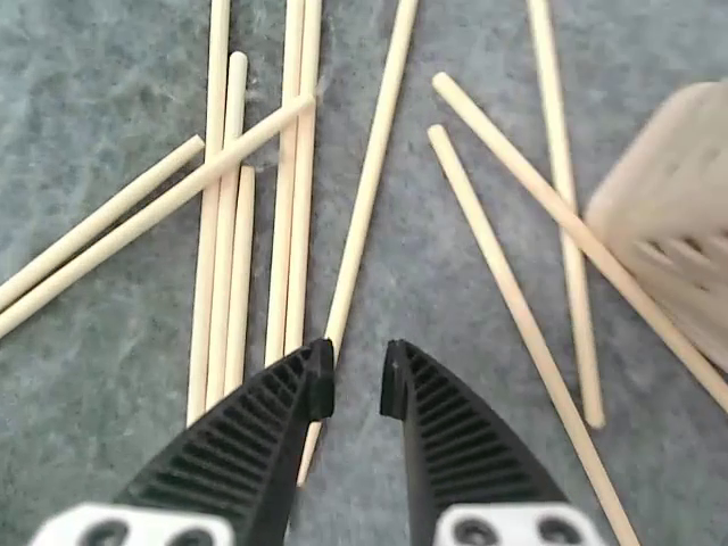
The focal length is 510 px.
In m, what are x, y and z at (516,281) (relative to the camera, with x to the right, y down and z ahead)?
(0.047, 0.003, 0.169)

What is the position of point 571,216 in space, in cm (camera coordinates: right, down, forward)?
(6.2, -1.8, 16.3)

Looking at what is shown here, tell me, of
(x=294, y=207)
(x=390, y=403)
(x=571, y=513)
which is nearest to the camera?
(x=571, y=513)

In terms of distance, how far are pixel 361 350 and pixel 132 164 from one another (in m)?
0.10

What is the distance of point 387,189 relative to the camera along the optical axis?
0.17m

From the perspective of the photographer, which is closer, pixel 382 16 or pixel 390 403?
pixel 390 403

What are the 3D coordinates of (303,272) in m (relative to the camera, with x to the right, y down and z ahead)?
(-0.023, 0.000, 0.165)

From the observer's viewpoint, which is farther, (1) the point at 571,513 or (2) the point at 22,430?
(2) the point at 22,430

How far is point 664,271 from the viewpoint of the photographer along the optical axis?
0.14 m

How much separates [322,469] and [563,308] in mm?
94

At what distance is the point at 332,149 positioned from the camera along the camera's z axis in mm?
169

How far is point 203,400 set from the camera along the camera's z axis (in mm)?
165

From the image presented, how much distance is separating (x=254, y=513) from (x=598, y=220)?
13.4cm

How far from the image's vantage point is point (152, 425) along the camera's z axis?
0.549 feet

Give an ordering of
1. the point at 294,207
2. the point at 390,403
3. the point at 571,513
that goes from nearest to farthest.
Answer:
the point at 571,513 → the point at 390,403 → the point at 294,207

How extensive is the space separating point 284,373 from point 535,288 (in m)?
0.09

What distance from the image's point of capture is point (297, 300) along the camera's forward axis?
16.4cm

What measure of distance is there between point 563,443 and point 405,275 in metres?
0.07

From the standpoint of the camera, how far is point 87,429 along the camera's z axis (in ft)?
0.55

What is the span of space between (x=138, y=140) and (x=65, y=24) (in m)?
0.05

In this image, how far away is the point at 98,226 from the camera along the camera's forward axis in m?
0.17

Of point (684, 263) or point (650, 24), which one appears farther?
point (650, 24)

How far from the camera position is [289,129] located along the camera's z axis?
0.17 metres
